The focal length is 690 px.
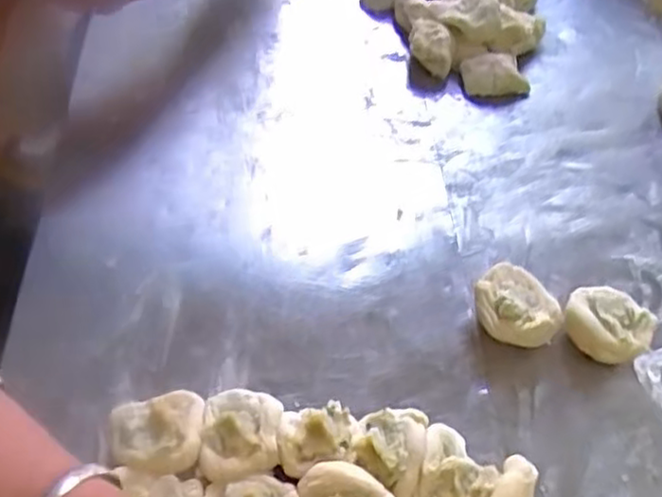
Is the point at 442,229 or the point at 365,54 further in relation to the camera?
the point at 365,54

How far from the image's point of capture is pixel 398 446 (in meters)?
0.36

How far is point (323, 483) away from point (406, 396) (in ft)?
0.30

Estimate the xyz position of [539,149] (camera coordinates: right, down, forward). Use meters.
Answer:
(0.164, -0.078, 0.552)

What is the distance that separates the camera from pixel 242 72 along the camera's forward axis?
0.56 meters

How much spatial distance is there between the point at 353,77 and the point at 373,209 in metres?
0.14

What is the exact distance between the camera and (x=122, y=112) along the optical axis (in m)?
0.57

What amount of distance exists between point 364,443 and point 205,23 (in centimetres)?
40.3

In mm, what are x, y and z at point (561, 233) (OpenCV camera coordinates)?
(164, -10, 502)

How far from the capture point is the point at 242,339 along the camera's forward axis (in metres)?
0.43

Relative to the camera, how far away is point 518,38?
59.2 centimetres

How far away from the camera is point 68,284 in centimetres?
42.5

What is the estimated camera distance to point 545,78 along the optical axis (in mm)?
604

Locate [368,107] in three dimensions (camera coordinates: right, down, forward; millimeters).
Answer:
(31, -115, 563)

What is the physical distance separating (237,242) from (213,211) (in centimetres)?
3.1

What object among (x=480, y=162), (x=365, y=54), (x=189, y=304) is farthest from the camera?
(x=365, y=54)

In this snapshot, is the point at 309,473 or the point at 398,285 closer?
the point at 309,473

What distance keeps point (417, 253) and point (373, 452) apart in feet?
0.52

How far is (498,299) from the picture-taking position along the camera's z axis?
1.394ft

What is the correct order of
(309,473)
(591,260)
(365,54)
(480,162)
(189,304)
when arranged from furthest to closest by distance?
(365,54) > (480,162) > (591,260) > (189,304) > (309,473)

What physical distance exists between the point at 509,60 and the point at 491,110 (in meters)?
0.05

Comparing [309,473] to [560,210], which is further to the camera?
[560,210]

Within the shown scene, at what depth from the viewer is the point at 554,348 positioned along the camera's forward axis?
17.64 inches
